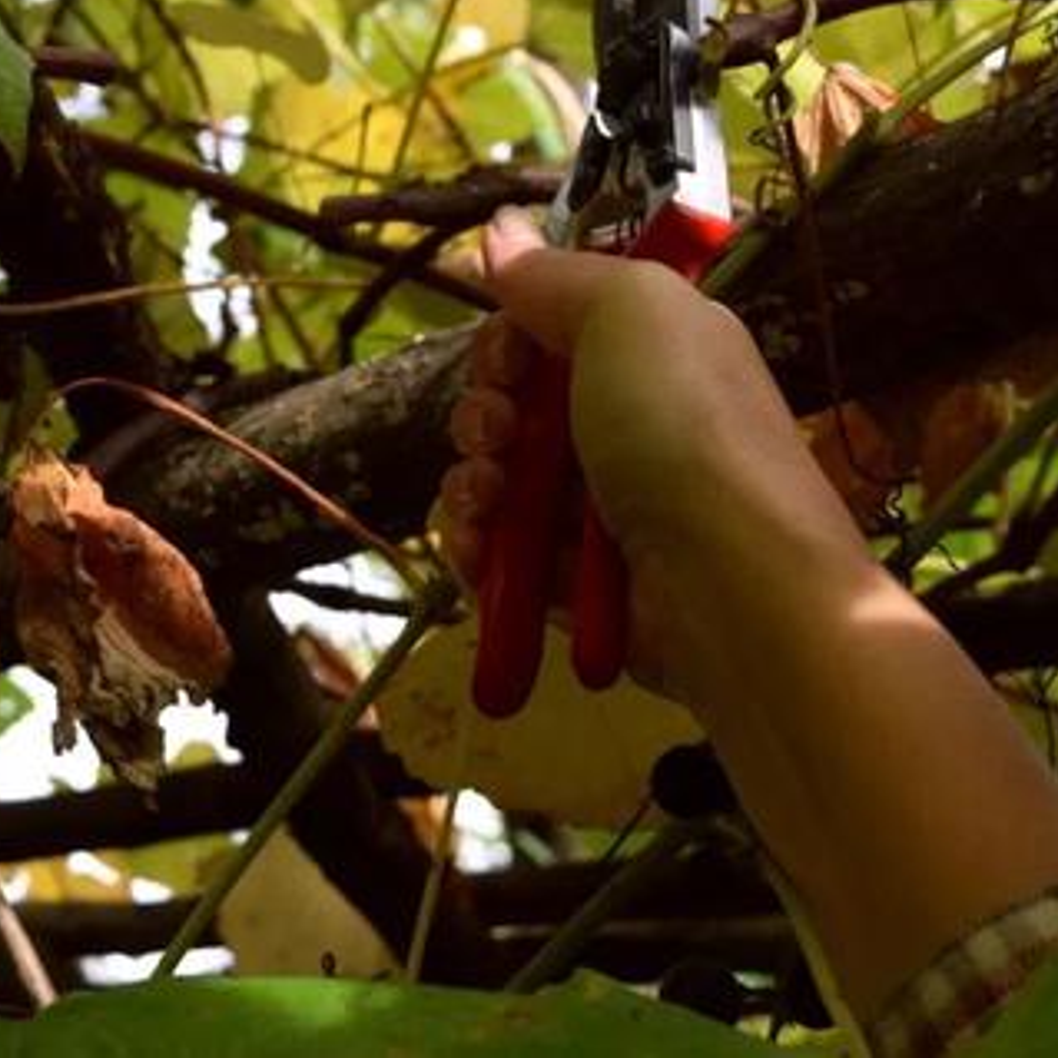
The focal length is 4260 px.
I'd like the distance from the camera to the pruning shears located at (605, 213).
Answer: Approximately 104.1 centimetres.
Work out which of point (840, 824) and the red shear handle located at (538, 522) is closer to the camera.
Answer: It looks like point (840, 824) is nearer.
Find the distance between point (150, 678) and the camera.
Answer: I'd estimate 101.6 centimetres.
Compute the norm of the vector from the red shear handle located at (538, 522) to the pruning shears located at (605, 213).
Answer: About 8.7 centimetres, straight-line.
Please verify whether the lens is less than 200 centimetres from point (897, 412). Yes or no?
Answer: yes
Distance of point (993, 844) from the lens?
Answer: It's 82.3 centimetres away.
